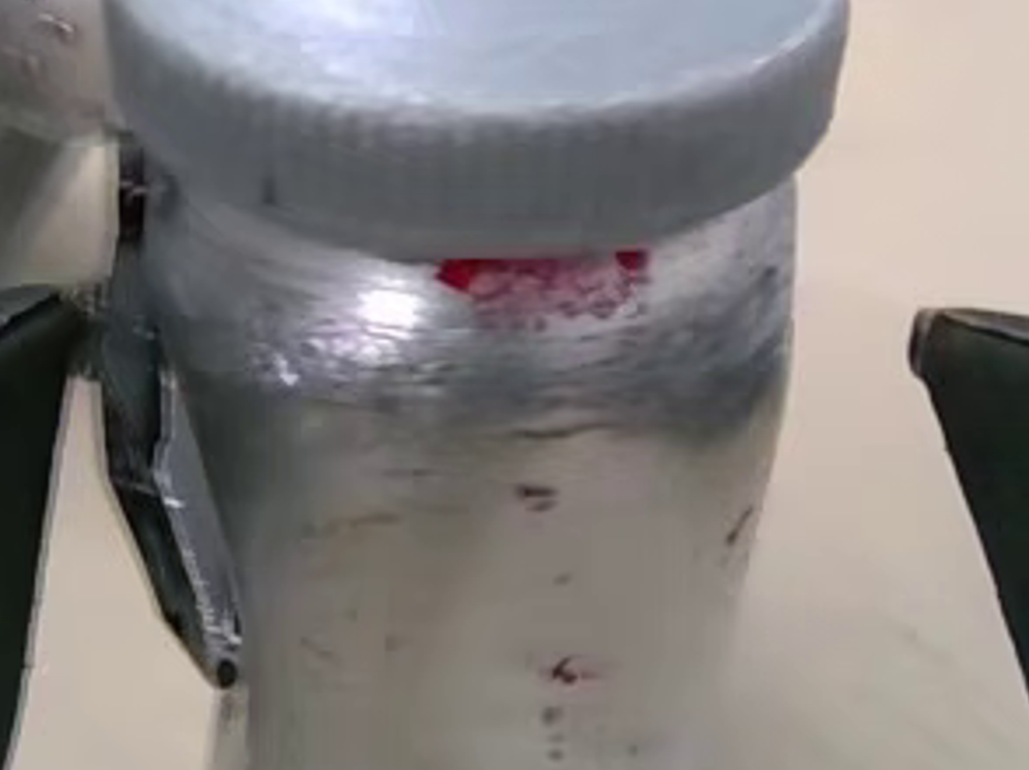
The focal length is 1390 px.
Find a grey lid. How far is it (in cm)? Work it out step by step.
Position in the image: (558, 43)
Endpoints: (113, 36), (845, 36)
Apparent span = 845 − 113 = 732 px
Physical span ≈ 4.5 cm
Distance from the camera = focal length × physical span / apparent span = 1390 × 4.5 / 732 = 8.5 cm
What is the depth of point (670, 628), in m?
0.102
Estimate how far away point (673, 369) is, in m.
0.089
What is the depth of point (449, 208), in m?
0.078
